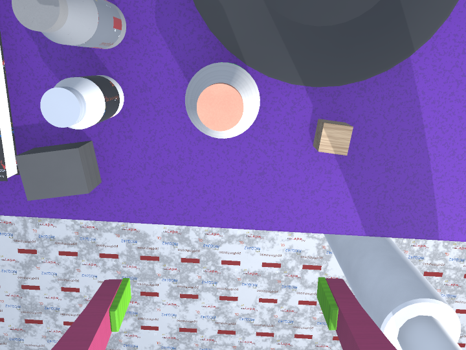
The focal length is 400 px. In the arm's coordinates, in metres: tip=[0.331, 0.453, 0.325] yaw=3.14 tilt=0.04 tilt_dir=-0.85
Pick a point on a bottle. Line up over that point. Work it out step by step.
Bottle: at (222, 100)
Spot straight below the gripper: (232, 144)
Offset right in the image ≈ -0.005 m
Offset up in the image ≈ 0.056 m
Image right, in the arm's axes = (cos(yaw), sin(yaw)) = (cos(3.14), sin(3.14)) = (-1.000, 0.002)
Image up, in the arm's axes = (-sin(yaw), cos(yaw)) = (-0.002, -1.000)
Move = offset right · image right + offset up · image up = -0.005 · (-1.000, 0.002) + 0.056 · (-0.002, -1.000) = (0.005, -0.056) m
New position = tip + move = (0.331, 0.453) + (0.005, -0.056) = (0.336, 0.397) m
Length of the move = √(0.005² + (-0.056)²) = 0.056 m
Already lined up (within 0.02 m)? 0.056 ≥ 0.02, so no
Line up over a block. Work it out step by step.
Block: at (332, 137)
Spot straight below the gripper: (232, 144)
Offset right in the image ≈ 0.094 m
Offset up in the image ≈ 0.012 m
Image right, in the arm's axes = (cos(yaw), sin(yaw)) = (cos(3.14), sin(3.14)) = (-1.000, 0.002)
Image up, in the arm's axes = (-sin(yaw), cos(yaw)) = (-0.002, -1.000)
Move = offset right · image right + offset up · image up = 0.094 · (-1.000, 0.002) + 0.012 · (-0.002, -1.000) = (-0.094, -0.012) m
New position = tip + move = (0.331, 0.453) + (-0.094, -0.012) = (0.237, 0.441) m
Length of the move = √((-0.094)² + (-0.012)²) = 0.095 m
Already lined up (within 0.02 m)? 0.095 ≥ 0.02, so no
